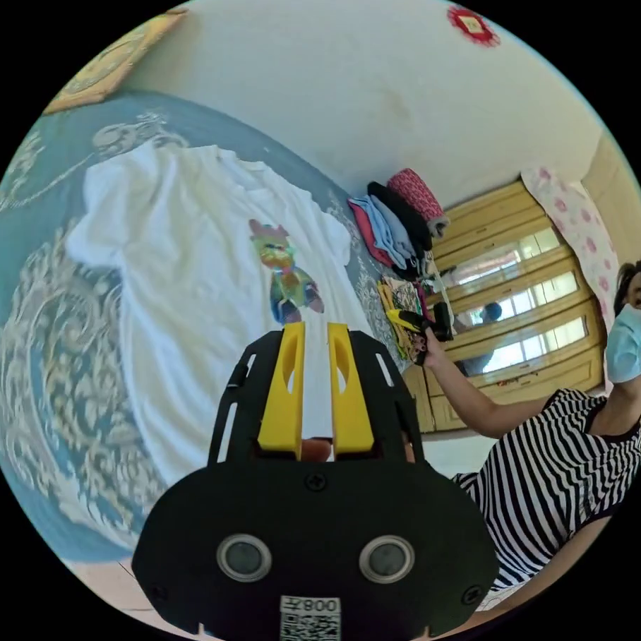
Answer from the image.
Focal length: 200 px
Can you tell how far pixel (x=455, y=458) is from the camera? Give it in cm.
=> 130.8 centimeters
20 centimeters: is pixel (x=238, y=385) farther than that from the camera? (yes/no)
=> no
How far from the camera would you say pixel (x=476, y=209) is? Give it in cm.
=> 118.2 centimeters
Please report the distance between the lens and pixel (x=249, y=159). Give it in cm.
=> 39.7 centimeters
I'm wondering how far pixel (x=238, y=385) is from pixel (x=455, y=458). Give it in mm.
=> 2184 millimeters
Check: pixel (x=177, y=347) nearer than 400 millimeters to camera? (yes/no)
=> yes
